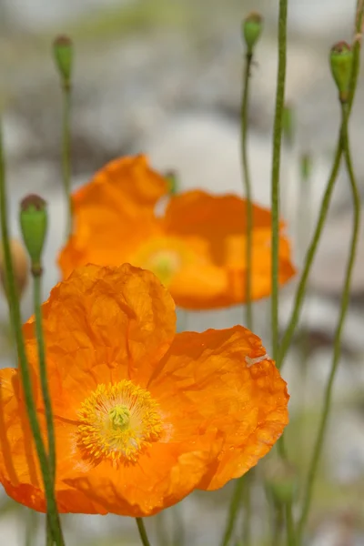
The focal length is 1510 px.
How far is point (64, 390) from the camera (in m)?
0.332
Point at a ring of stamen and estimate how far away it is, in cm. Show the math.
Position in the image: (117, 423)
Opposite edges: (82, 450), (151, 398)
Size in pixels = √((151 − 82)² + (450 − 398)²) = 86 px
True size ≈ 1.9 cm
Distance = focal length × true size ÷ size in pixels = 1510 × 1.9 ÷ 86 = 33.4 cm
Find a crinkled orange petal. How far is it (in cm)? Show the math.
Position in the image: (225, 395)
Opposite edges: (188, 333), (259, 457)
Size in pixels = √((259 − 188)² + (457 − 333)²) = 143 px
True size ≈ 3.0 cm
Distance = focal length × true size ÷ size in pixels = 1510 × 3.0 ÷ 143 = 31.7 cm
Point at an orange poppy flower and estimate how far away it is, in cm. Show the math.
Position in the image: (174, 237)
Opposite edges: (74, 206), (294, 273)
Size in pixels = √((294 − 74)² + (273 − 206)²) = 230 px
True size ≈ 7.5 cm
Distance = focal length × true size ÷ size in pixels = 1510 × 7.5 ÷ 230 = 49.2 cm
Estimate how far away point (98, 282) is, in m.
0.325
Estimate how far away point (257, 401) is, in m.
0.317
